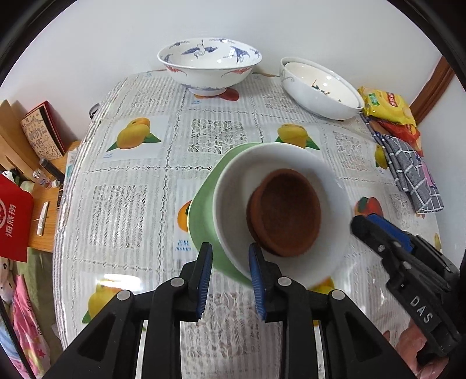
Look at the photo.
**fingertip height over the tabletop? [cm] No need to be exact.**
5

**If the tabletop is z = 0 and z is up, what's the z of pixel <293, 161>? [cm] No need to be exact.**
7

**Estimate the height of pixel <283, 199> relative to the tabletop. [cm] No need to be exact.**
6

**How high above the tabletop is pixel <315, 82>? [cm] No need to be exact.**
2

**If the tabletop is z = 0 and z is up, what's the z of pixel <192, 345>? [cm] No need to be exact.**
0

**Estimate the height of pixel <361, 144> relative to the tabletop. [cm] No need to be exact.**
0

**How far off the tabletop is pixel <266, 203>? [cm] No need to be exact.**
7

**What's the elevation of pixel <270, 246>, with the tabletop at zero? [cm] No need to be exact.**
6

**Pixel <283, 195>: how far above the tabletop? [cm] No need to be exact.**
6

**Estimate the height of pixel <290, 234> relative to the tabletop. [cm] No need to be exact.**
5

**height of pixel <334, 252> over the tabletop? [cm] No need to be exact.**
6

